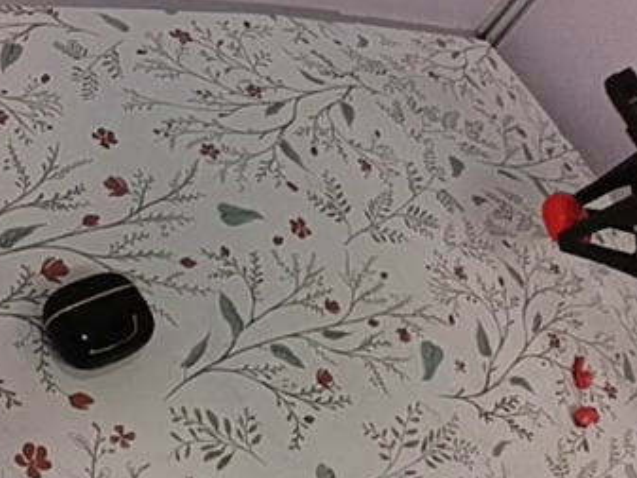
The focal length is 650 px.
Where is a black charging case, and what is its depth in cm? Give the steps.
Position in the image: (97, 320)
Edges: (77, 282), (117, 361)
Span in pixels = √((117 - 77)² + (361 - 282)²) = 89 px
Real span ≈ 4.4 cm
Depth = focal length · real span / span in pixels = 650 · 4.4 / 89 = 32.1 cm
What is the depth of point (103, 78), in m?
0.44
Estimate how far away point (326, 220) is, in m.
0.45
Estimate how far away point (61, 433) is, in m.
0.28
